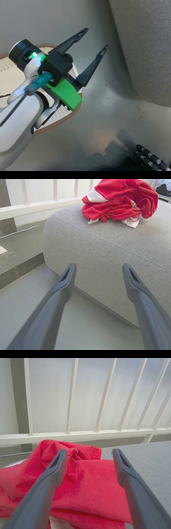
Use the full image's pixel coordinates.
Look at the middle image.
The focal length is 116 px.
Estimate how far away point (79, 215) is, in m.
0.377
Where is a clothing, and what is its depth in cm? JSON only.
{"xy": [119, 202], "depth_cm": 33.1}
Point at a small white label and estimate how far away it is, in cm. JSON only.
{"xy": [132, 221], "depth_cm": 35.1}
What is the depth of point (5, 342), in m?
0.345
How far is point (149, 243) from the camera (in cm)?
31.3
